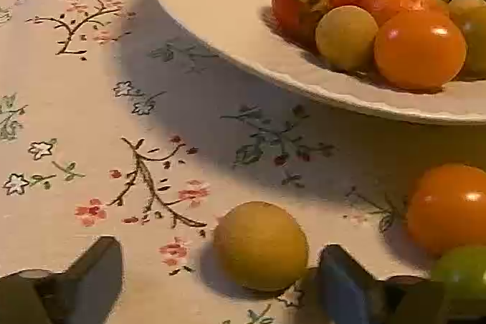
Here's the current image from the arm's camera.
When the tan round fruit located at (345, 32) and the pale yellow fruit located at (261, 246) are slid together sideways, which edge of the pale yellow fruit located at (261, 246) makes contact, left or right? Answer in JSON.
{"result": "right"}
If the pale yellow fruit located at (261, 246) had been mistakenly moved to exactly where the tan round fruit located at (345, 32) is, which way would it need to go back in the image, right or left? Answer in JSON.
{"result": "left"}
